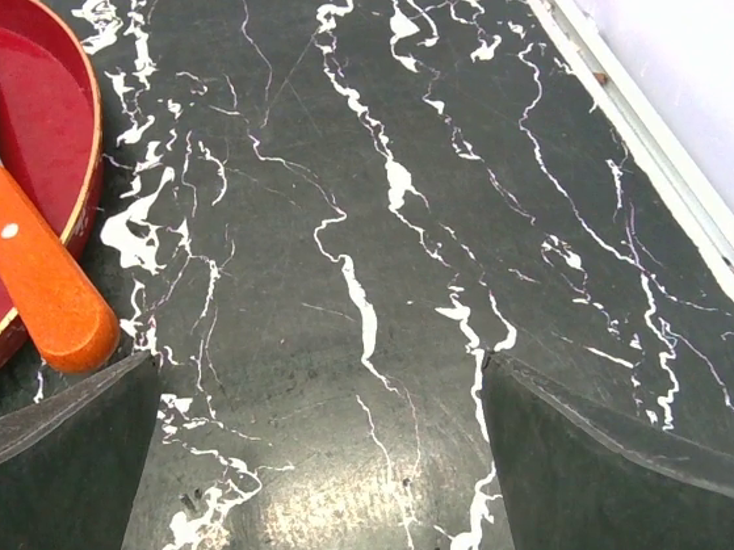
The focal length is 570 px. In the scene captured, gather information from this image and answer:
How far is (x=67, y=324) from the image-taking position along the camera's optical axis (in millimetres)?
178

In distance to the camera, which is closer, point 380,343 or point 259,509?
point 259,509

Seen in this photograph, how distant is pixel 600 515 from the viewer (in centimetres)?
8.6

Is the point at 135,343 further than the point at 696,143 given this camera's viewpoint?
No

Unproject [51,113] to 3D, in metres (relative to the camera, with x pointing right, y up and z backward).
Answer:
(-0.165, 0.085, -0.288)

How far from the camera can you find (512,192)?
0.270 meters

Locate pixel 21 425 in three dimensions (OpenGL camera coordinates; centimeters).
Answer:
(-5.7, -2.5, -8.8)

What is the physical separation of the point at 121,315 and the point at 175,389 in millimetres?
43

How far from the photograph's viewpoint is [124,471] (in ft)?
0.390

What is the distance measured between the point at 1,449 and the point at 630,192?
267 millimetres

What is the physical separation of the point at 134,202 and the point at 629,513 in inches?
9.61

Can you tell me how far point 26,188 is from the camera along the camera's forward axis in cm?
26.3

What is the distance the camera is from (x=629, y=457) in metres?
0.084

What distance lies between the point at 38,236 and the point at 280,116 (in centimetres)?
13.5

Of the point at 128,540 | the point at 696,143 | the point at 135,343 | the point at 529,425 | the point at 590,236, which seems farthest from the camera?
the point at 696,143

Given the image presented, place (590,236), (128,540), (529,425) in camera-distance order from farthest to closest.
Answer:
(590,236) → (128,540) → (529,425)

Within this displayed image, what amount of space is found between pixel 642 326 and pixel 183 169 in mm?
216

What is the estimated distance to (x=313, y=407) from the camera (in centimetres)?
21.7

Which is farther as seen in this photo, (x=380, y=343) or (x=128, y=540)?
(x=380, y=343)

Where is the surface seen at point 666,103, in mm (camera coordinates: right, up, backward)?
(156, 90, -310)

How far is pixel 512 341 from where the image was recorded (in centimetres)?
23.3

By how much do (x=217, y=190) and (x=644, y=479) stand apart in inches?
9.02

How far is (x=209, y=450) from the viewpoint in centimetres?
20.7
